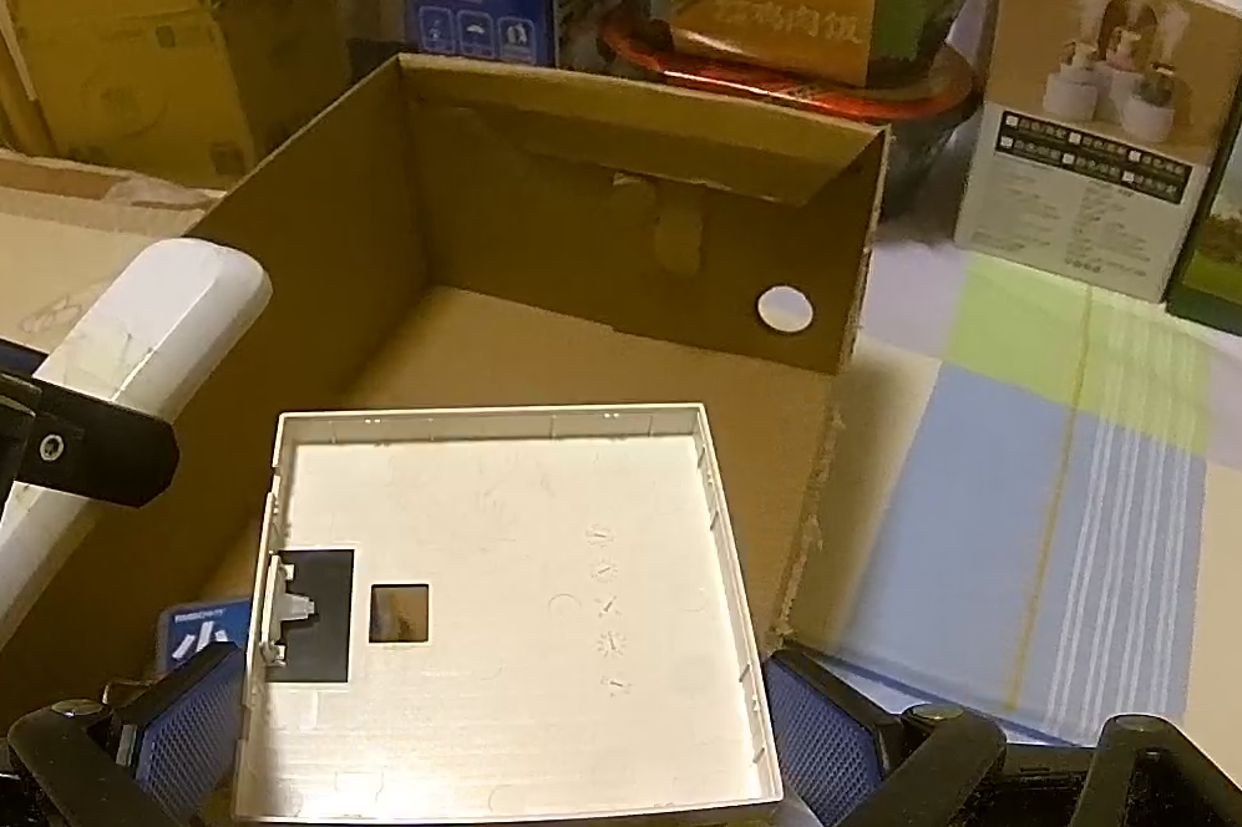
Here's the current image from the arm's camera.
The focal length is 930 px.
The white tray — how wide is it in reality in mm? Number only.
80
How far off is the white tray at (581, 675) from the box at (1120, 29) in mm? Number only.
412
